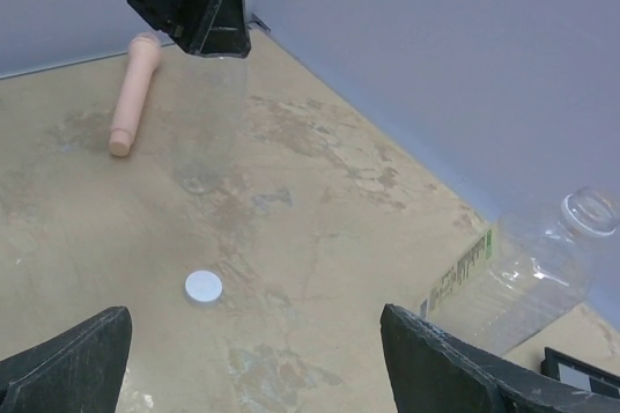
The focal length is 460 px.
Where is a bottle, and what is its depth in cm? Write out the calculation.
Pixel: (525, 272)
Opposite edges: (488, 230), (569, 311)
Size in pixels = √((569 - 488)² + (311 - 230)²) = 115 px
Actual size ≈ 9.0 cm
Depth = focal length · actual size / size in pixels = 460 · 9.0 / 115 = 36.0 cm
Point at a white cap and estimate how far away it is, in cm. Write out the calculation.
Pixel: (201, 284)
Opposite edges: (185, 286), (222, 286)
Size in pixels = 222 - 185 = 37 px
Actual size ≈ 3.8 cm
Depth = focal length · actual size / size in pixels = 460 · 3.8 / 37 = 47.2 cm
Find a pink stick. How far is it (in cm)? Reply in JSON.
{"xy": [146, 45], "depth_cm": 64.7}
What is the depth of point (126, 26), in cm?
73.6
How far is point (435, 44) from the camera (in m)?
0.646
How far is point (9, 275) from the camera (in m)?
0.443
